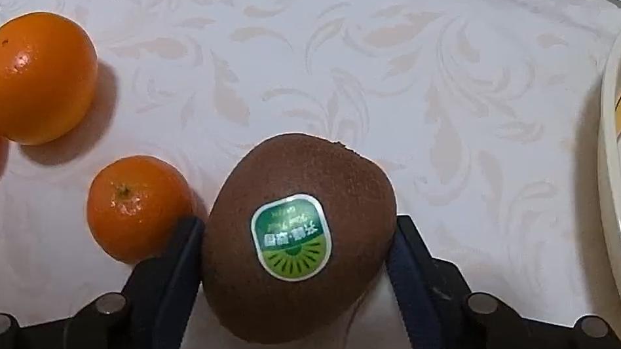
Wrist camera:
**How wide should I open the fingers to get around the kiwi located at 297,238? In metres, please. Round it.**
0.05 m

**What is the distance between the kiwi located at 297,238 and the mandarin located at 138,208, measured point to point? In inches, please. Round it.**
2 in

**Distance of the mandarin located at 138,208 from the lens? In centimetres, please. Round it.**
11 cm

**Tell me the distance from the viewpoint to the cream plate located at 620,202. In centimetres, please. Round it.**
10 cm

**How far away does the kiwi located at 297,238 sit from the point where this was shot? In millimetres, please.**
92 mm

